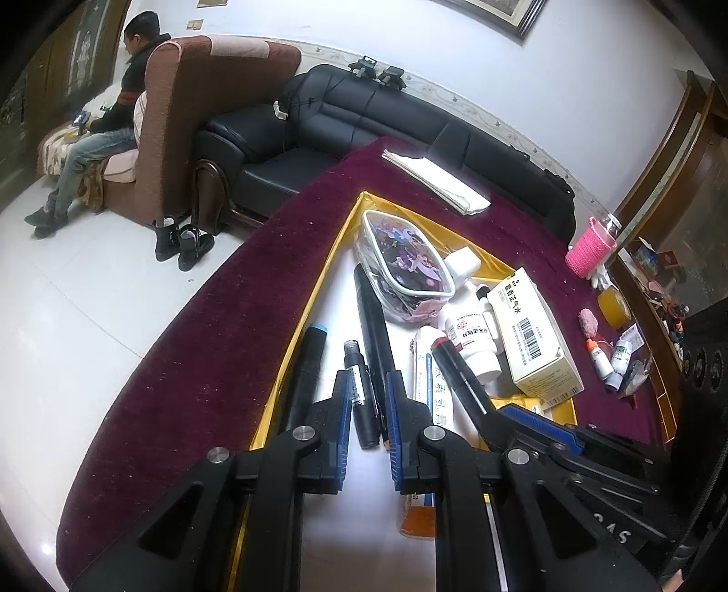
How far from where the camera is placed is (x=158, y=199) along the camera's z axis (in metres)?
0.891

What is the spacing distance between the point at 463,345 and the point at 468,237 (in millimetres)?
238

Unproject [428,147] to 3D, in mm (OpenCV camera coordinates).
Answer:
(317, -814, 1223)

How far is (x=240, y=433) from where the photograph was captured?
11.5 centimetres

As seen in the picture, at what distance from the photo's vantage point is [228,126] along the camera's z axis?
0.846 metres

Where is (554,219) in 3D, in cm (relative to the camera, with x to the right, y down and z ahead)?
(112.4, -53.1, 132.2)

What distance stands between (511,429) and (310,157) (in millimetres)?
1348

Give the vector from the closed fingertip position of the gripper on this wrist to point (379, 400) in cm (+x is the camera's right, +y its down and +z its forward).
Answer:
(0.8, 1.6, 1.8)

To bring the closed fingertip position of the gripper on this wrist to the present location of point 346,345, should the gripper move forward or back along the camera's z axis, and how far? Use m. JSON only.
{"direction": "forward", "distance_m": 0.039}

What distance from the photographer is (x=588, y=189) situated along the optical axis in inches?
51.43

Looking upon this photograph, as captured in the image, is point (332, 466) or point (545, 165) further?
point (545, 165)

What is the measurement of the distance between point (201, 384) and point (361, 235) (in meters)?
0.152

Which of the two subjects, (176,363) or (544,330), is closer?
(176,363)

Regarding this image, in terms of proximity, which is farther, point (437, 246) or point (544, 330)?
point (437, 246)

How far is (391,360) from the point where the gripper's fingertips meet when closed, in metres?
0.035

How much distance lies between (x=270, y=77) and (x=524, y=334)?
156.2cm

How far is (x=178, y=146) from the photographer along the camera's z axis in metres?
0.789

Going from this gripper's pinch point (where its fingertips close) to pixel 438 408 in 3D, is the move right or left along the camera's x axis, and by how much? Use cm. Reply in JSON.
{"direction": "right", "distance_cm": 4.2}

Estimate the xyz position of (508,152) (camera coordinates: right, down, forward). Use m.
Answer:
(0.795, -0.865, 1.228)

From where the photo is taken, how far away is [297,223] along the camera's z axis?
23.2 cm

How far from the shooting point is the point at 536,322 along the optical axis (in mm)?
175

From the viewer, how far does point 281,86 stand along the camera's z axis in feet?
3.697

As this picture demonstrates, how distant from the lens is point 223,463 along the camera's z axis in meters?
0.063

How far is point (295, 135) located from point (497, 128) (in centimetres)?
113.8

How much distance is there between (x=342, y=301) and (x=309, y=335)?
0.048 m

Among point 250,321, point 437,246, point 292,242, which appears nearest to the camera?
point 250,321

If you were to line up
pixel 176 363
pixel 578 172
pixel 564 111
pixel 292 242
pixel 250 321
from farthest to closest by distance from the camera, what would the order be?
pixel 578 172
pixel 564 111
pixel 292 242
pixel 250 321
pixel 176 363
